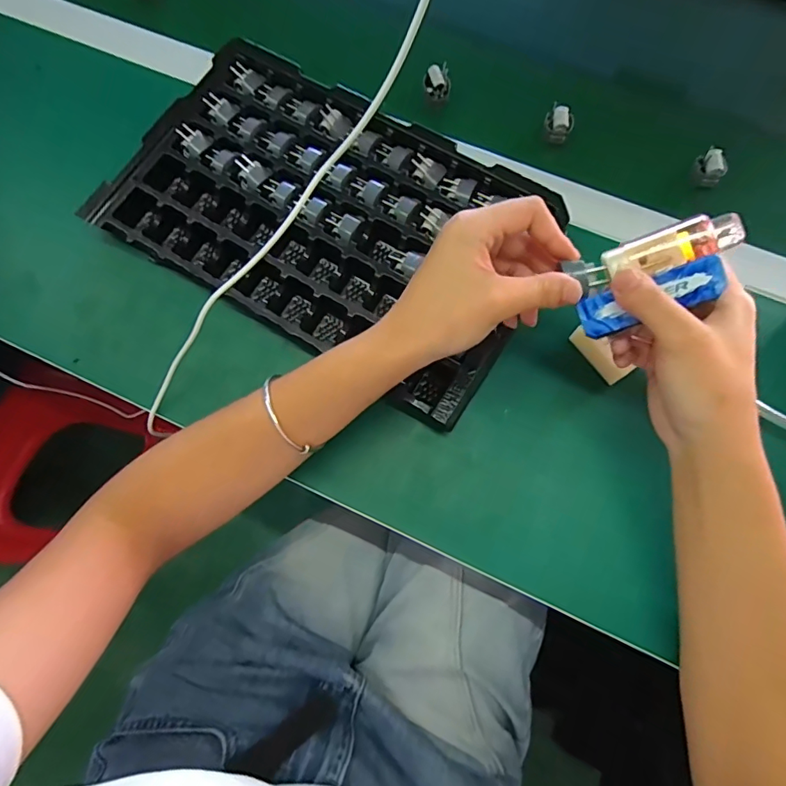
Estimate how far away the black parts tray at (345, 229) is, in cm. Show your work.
Endpoints: (149, 127), (510, 341)
True size ≈ 35.7 cm
Apparent size = √((510 − 149)² + (341 − 127)²) = 420 px
Focal length ≈ 480 px
Distance = focal length × true size / apparent size = 480 × 35.7 / 420 = 40.8 cm
